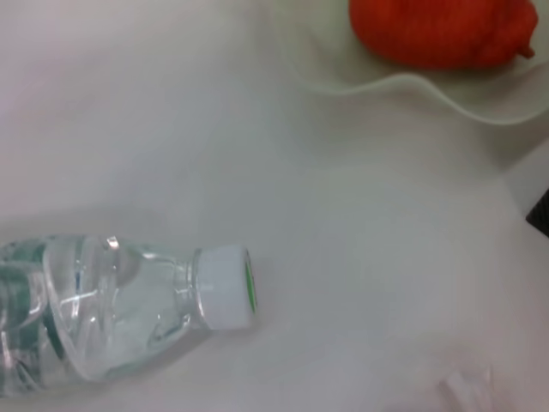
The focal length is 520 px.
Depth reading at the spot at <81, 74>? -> 29.4 centimetres.
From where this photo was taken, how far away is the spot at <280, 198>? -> 24.7 centimetres.
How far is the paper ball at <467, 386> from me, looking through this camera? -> 20.3 centimetres.
